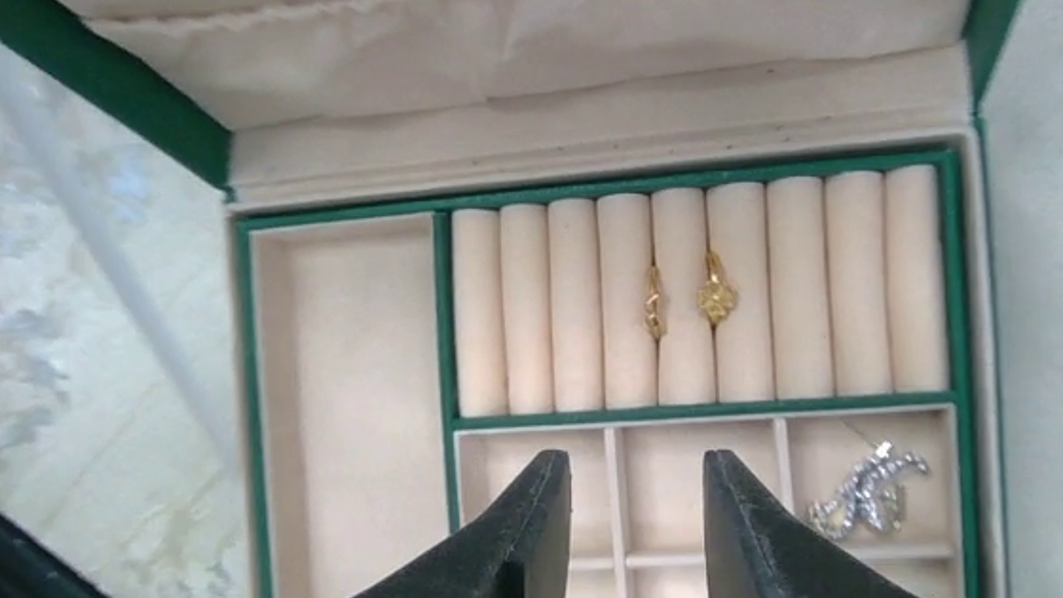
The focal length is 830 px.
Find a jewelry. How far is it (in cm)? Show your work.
Position in the image: (872, 496)
Edge pixels: (850, 474), (898, 529)
Span in the image = sqrt((898 - 850)^2 + (529 - 474)^2) = 73 px
Physical span ≈ 2.1 cm
Depth = focal length * physical span / span in the image = 830 * 2.1 / 73 = 23.9 cm
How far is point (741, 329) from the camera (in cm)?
23.3
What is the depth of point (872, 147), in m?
0.224
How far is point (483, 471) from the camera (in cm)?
25.2
